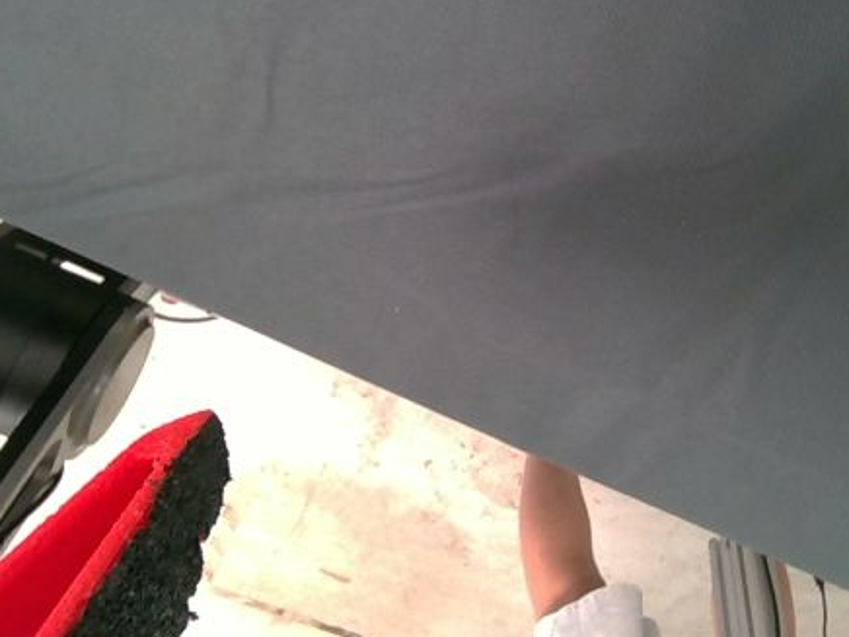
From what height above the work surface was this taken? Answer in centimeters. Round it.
roughly 18 centimeters

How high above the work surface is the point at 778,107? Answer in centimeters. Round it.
roughly 0 centimeters

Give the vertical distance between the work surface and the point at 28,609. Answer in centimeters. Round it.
roughly 15 centimeters

